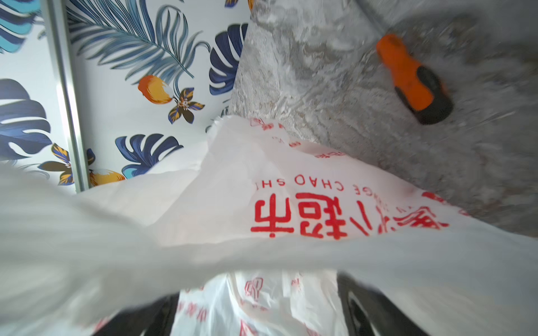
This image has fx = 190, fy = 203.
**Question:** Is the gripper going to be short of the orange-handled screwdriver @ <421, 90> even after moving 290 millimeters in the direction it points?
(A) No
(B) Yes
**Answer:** (A) No

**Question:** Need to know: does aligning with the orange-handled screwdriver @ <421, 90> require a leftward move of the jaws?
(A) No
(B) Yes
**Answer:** (A) No

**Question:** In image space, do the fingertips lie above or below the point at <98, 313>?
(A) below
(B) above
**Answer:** (B) above

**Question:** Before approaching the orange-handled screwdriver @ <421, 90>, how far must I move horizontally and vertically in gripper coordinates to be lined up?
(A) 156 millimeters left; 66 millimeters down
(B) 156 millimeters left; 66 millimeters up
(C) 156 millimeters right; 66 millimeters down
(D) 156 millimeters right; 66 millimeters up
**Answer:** (D) 156 millimeters right; 66 millimeters up

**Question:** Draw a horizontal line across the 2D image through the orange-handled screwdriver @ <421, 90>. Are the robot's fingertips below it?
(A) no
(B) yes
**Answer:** (B) yes

